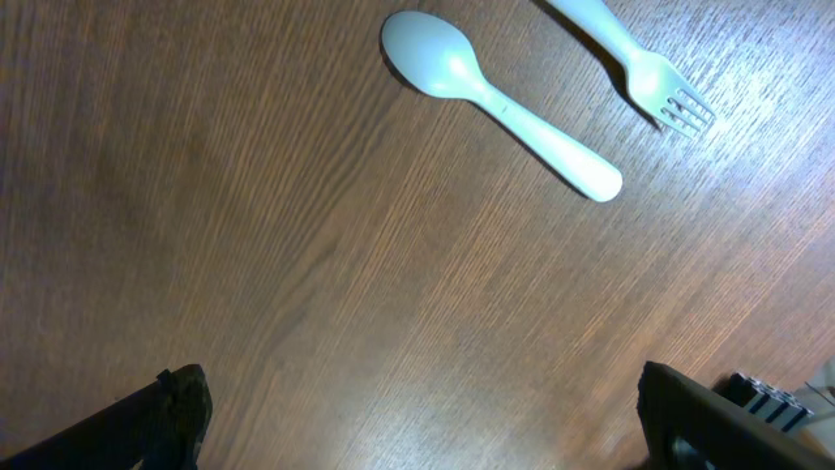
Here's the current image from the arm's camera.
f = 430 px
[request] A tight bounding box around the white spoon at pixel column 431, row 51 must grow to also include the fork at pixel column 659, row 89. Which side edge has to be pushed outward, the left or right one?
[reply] right
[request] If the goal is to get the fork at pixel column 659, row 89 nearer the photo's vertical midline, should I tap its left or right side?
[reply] right
